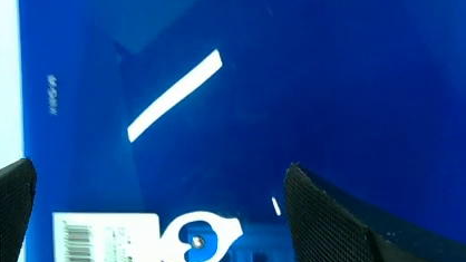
> In this wrist-cam shot, is the shiny blue folder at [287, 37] on the left or the right side of the fingers?
Right.
> What distance along the pointing axis separates the jaws from the shiny blue folder?
0.117 m.
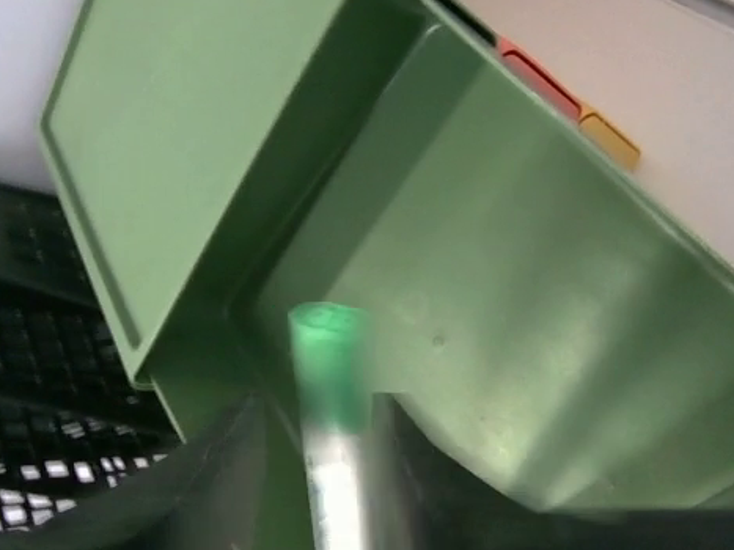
> In this wrist-cam shot, is the pulled-out green drawer at [528, 318] on the left or the right side of the fingers?
Right.
> What distance along the pointing axis separates the jaws from the pulled-out green drawer at [528, 318]?
0.059 m.
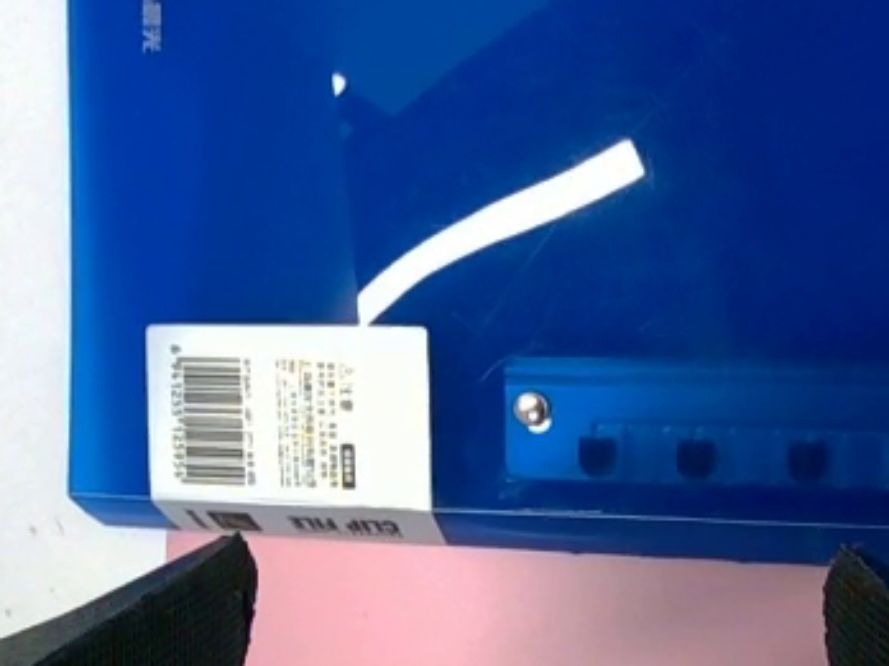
> In this wrist-cam shot, is the blue file at [780, 128] on the left or the right side of the fingers?
Right.
> What distance along the pointing axis separates the jaws from the blue file at [780, 128]?
0.106 m.
